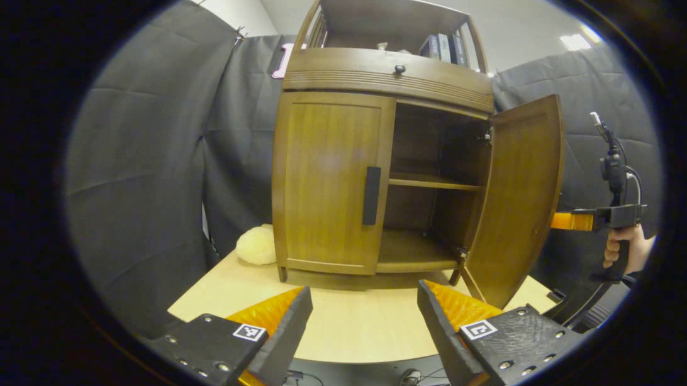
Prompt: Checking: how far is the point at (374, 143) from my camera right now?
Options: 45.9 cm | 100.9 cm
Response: 45.9 cm

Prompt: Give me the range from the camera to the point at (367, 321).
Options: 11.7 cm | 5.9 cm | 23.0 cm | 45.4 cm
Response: 45.4 cm

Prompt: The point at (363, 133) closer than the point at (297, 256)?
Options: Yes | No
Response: Yes

